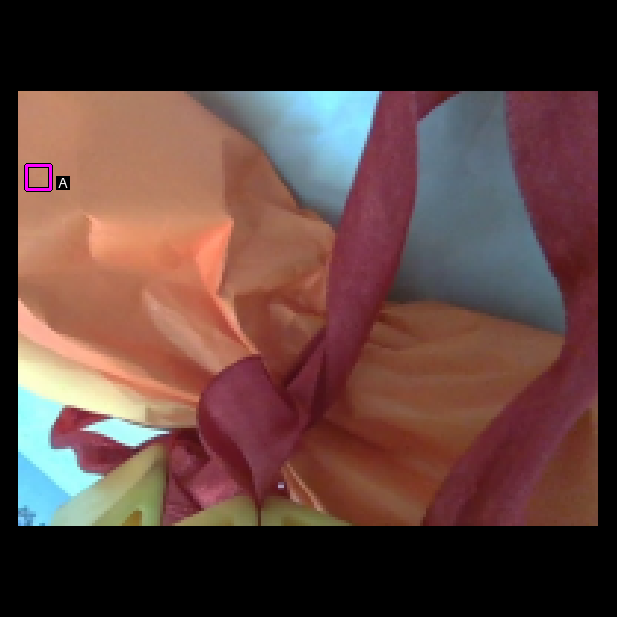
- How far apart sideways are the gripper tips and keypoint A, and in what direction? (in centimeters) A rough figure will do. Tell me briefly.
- For keypoint A: 4 centimetres left.
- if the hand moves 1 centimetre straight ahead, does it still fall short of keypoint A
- Yes.
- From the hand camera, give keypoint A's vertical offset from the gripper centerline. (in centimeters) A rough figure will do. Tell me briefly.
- Around 6 centimetres up, I think.
